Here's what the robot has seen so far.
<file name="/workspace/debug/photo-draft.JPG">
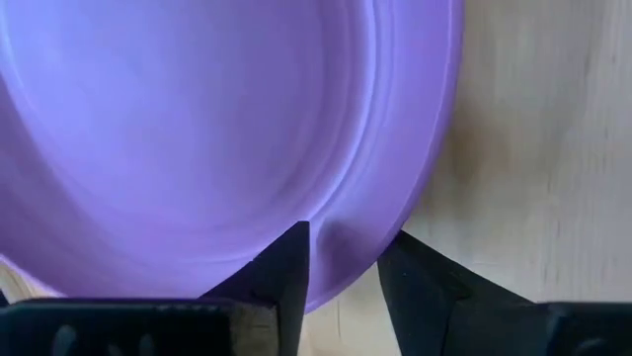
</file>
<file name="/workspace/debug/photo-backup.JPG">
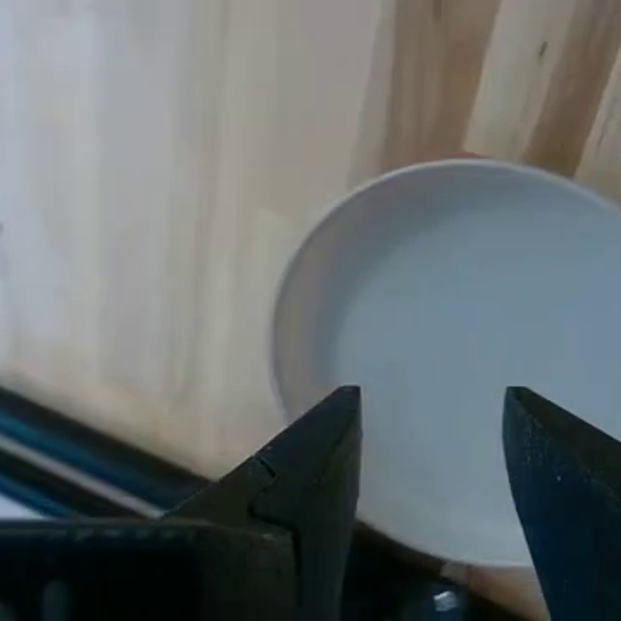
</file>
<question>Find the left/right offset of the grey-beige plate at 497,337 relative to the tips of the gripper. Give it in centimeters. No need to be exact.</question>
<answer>right by 4</answer>
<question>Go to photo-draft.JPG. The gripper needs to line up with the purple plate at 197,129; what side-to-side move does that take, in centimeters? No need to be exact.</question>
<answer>left by 5</answer>
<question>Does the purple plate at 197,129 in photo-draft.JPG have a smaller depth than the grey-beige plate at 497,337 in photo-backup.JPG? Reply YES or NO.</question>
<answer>YES</answer>
